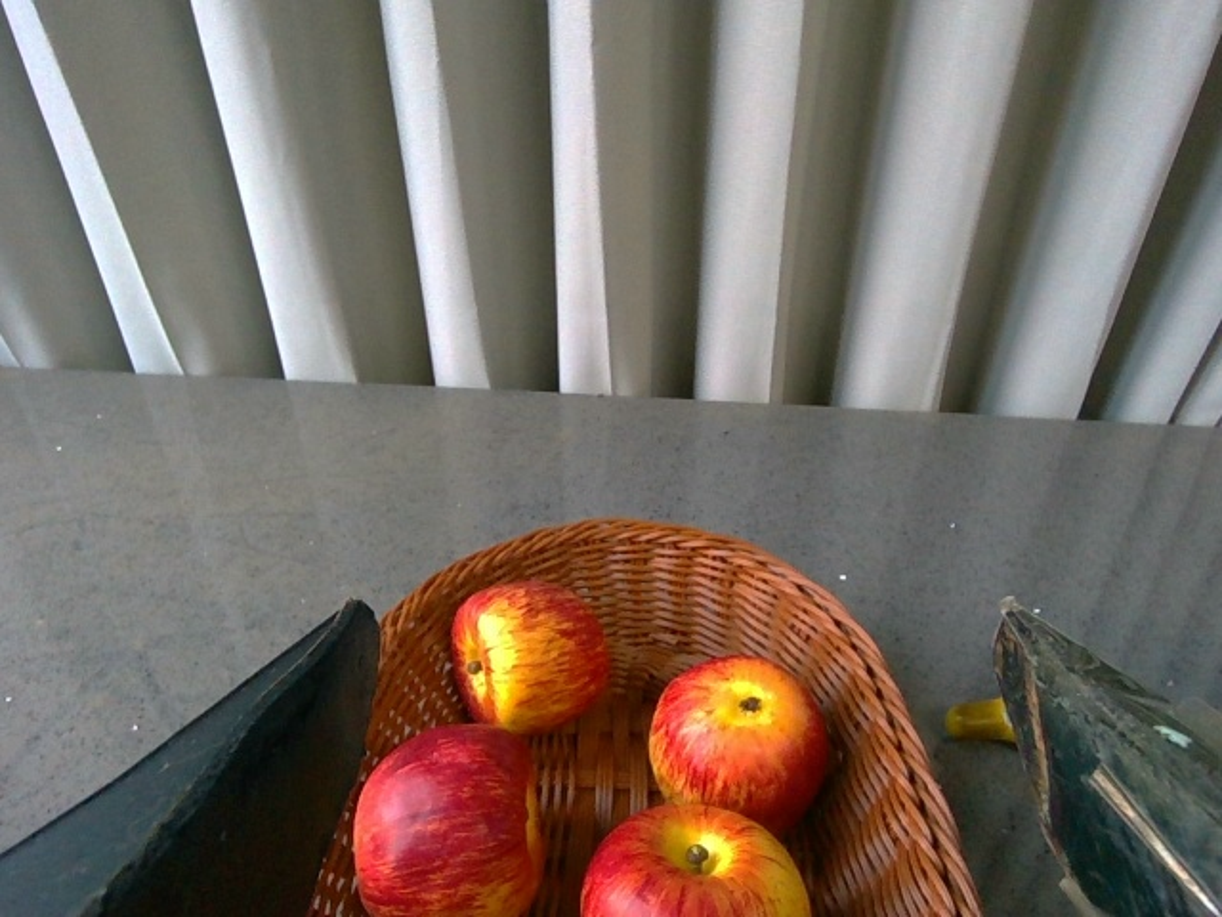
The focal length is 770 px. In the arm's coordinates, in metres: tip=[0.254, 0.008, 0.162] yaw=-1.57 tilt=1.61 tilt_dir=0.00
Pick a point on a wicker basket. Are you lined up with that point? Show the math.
Wicker basket: at (680, 597)
Going straight down, the gripper lands: below the picture
Offset right in the picture ≈ 0.034 m
Offset up in the picture ≈ 0.241 m
Picture right, in the arm's axes = (cos(yaw), sin(yaw)) = (cos(-1.57), sin(-1.57)) = (0.001, -1.000)
Picture up, in the arm's axes = (-sin(yaw), cos(yaw)) = (1.000, 0.001)
Move = offset right · picture right + offset up · picture up = 0.034 · (0.001, -1.000) + 0.241 · (1.000, 0.001) = (0.241, -0.034) m
New position = tip + move = (0.254, 0.008) + (0.241, -0.034) = (0.495, -0.026) m
Length of the move = √(0.241² + (-0.034)²) = 0.243 m
Lined up (within 0.02 m)? 0.243 ≥ 0.02, so no
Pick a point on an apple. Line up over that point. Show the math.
Apple: at (447, 841)
Going straight down, the gripper lands: below the picture
Offset right in the picture ≈ -0.055 m
Offset up in the picture ≈ 0.074 m
Picture right, in the arm's axes = (cos(yaw), sin(yaw)) = (cos(-1.57), sin(-1.57)) = (0.001, -1.000)
Picture up, in the arm's axes = (-sin(yaw), cos(yaw)) = (1.000, 0.001)
Move = offset right · picture right + offset up · picture up = -0.055 · (0.001, -1.000) + 0.074 · (1.000, 0.001) = (0.074, 0.055) m
New position = tip + move = (0.254, 0.008) + (0.074, 0.055) = (0.328, 0.063) m
Length of the move = √(0.074² + 0.055²) = 0.092 m
Lined up before the move (within 0.02 m)? 0.092 ≥ 0.02, so no
